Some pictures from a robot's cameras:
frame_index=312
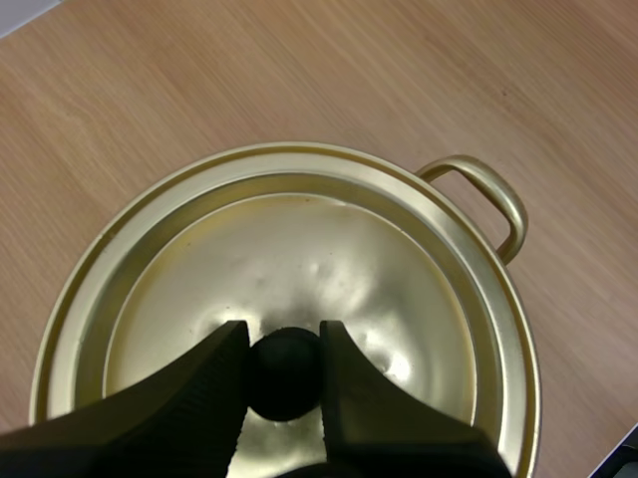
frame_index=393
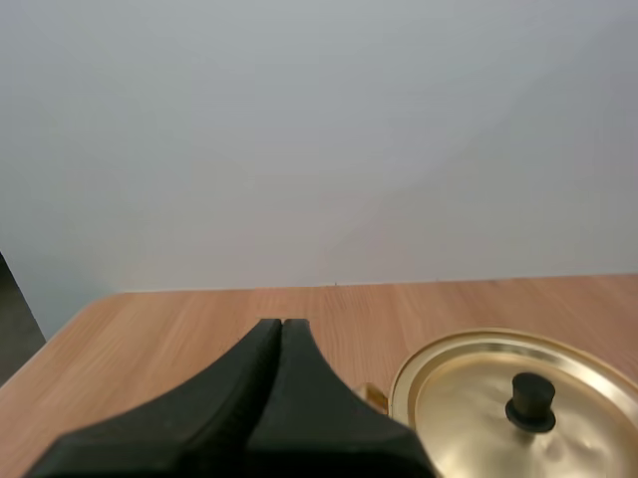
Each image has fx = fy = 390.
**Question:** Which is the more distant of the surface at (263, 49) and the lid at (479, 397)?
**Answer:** the surface at (263, 49)

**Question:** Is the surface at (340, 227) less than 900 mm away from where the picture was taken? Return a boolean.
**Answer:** true

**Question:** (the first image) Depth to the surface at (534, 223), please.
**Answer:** 247 mm

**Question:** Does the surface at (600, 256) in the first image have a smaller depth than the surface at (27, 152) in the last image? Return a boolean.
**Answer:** true

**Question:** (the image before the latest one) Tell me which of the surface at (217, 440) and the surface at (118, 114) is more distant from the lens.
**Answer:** the surface at (118, 114)

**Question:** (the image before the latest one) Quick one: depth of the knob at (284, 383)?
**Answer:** 119 mm

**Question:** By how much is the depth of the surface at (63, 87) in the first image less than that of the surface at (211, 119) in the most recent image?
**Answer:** 172 mm

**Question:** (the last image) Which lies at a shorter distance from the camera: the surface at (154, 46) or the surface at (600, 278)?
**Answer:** the surface at (154, 46)

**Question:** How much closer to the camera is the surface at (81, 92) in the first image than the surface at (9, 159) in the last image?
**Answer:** 189 mm

